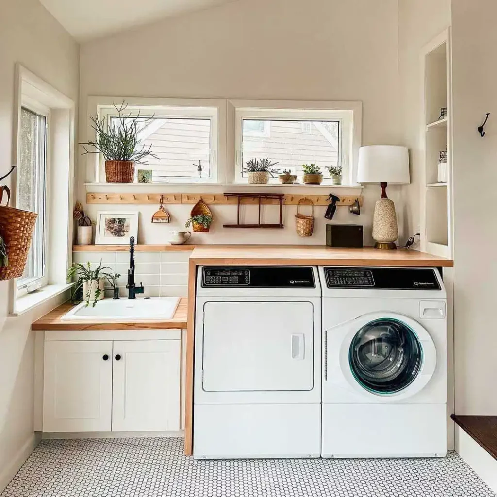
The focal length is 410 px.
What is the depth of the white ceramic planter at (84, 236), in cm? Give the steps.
Edge pixels: (84, 226), (84, 245)
Actual size ≈ 13.4 cm
Size in the image = 245 - 226 = 19 px
Depth = focal length * actual size / size in the image = 410 * 13.4 / 19 = 289.2 cm
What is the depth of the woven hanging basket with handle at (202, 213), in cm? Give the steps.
Edge pixels: (200, 197), (203, 232)
Actual size ≈ 25.7 cm
Size in the image = sqrt((203 - 200)^2 + (232 - 197)^2) = 35 px
Depth = focal length * actual size / size in the image = 410 * 25.7 / 35 = 301.1 cm
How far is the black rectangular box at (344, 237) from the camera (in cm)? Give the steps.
Edge pixels: (325, 235), (363, 236)
Actual size ≈ 26.1 cm
Size in the image = sqrt((363 - 325)^2 + (236 - 235)^2) = 38 px
Depth = focal length * actual size / size in the image = 410 * 26.1 / 38 = 281.6 cm
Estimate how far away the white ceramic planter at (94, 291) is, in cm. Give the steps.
Edge pixels: (92, 280), (92, 303)
Actual size ≈ 15.5 cm
Size in the image = 303 - 280 = 23 px
Depth = focal length * actual size / size in the image = 410 * 15.5 / 23 = 276.3 cm
